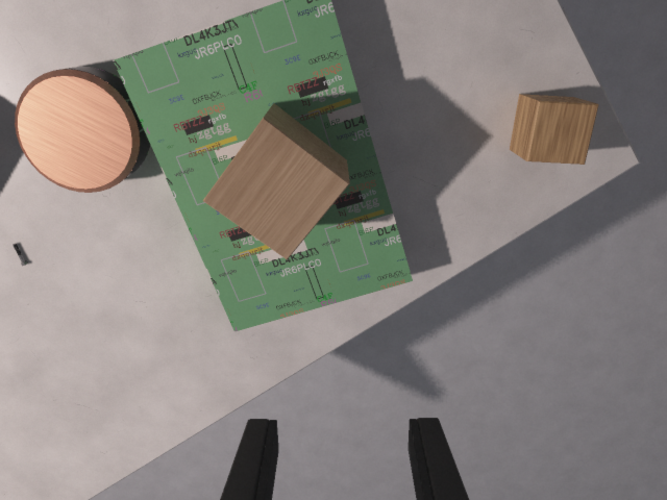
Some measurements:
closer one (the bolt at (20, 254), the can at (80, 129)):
the can
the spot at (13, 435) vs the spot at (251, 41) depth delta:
161 mm
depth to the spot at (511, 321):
1509 mm
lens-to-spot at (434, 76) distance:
393 mm
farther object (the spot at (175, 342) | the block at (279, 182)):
the spot at (175, 342)
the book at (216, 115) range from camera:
371 mm
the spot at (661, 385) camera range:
1595 mm
